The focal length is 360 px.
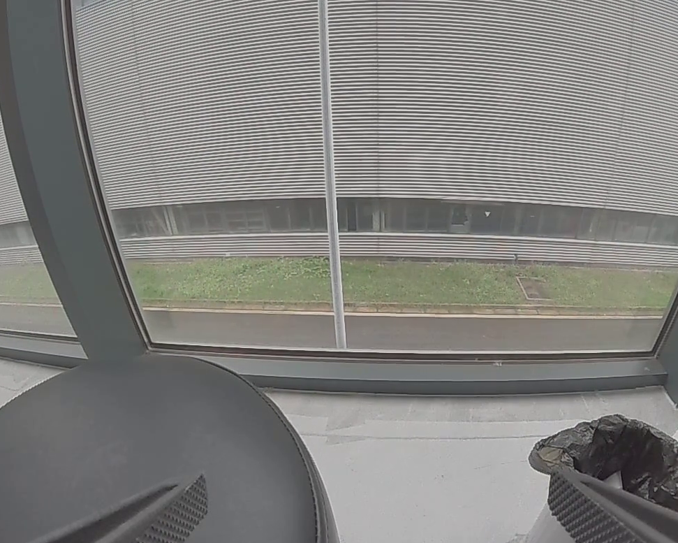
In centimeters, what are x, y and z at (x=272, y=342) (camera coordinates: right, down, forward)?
(-15.5, 16.4, 83.3)

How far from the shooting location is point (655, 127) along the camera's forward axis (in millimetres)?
514

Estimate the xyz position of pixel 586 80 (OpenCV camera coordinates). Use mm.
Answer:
(417, -340, 503)

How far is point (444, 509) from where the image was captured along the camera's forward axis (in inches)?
20.86

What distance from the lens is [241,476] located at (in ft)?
0.600

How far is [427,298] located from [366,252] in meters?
0.164

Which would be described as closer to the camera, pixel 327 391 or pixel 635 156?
pixel 635 156

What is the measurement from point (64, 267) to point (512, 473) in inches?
37.32

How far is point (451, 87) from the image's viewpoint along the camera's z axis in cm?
54.8

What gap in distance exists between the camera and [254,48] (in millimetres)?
553

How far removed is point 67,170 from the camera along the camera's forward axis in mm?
609

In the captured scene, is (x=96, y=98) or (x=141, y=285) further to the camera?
(x=141, y=285)

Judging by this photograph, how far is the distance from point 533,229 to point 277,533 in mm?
671

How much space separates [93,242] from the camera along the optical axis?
0.691 metres

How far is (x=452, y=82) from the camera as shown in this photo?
21.44 inches

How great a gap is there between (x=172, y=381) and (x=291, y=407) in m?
0.567

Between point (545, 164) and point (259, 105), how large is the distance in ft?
1.690

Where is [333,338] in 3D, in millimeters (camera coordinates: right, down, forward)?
(-13, 151, 810)

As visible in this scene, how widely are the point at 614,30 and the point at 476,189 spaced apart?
1.269 feet

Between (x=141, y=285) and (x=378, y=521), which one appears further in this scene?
(x=141, y=285)

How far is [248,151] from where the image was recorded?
0.636 meters
